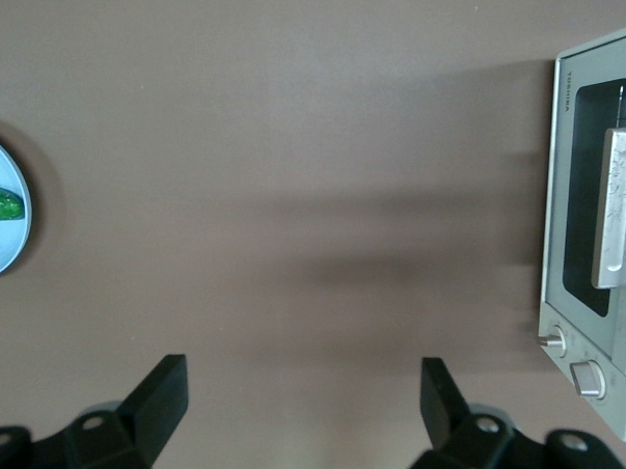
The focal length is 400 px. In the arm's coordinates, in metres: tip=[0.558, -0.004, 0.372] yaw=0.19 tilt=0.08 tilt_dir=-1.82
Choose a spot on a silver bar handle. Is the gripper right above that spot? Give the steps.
Silver bar handle: at (624, 142)
Spot straight below the gripper: (340, 203)
Gap right in the image ≈ 0.233 m
Gap up in the image ≈ 0.075 m
Image right, in the arm's axes = (cos(yaw), sin(yaw)) = (cos(0.19), sin(0.19)) = (0.982, 0.189)
Image up, in the arm's axes = (-sin(yaw), cos(yaw)) = (-0.189, 0.982)
Move = gap right × image right + gap up × image up = 0.233 × (0.982, 0.189) + 0.075 × (-0.189, 0.982) = (0.215, 0.118) m
Goal = tip + move = (0.558, -0.004) + (0.215, 0.118) = (0.773, 0.114) m
Length of the move = √(0.215² + 0.118²) = 0.245 m
Lined up (within 0.02 m)? 0.245 ≥ 0.02, so no
